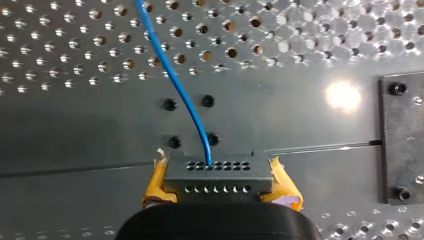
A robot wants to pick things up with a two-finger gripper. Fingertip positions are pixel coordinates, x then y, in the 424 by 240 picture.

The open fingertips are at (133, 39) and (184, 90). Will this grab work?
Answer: No

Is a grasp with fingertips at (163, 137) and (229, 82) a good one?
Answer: Yes

